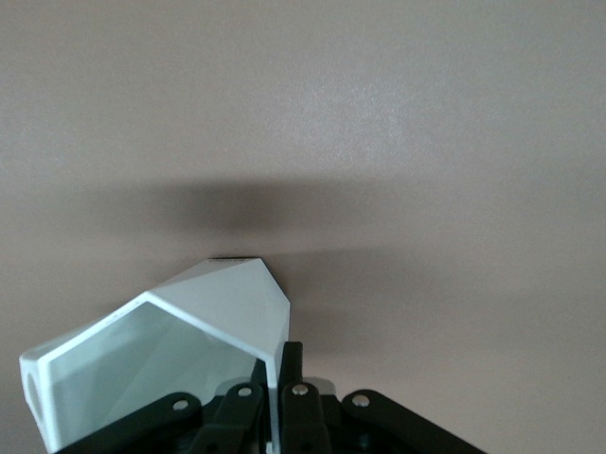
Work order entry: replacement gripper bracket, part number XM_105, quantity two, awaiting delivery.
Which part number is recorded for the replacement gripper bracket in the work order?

The recorded part number is XM_105.

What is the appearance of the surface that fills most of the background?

It is a plain, smooth surface of a greyish-beige colour.

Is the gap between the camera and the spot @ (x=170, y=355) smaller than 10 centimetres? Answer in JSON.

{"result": false}

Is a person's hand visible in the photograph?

No, there is no hand visible in the photograph.

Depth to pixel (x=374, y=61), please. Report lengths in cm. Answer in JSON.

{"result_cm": 18.8}

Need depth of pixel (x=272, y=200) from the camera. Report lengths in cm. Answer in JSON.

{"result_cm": 20.4}

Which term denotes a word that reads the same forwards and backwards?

A palindrome

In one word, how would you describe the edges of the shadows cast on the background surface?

Soft

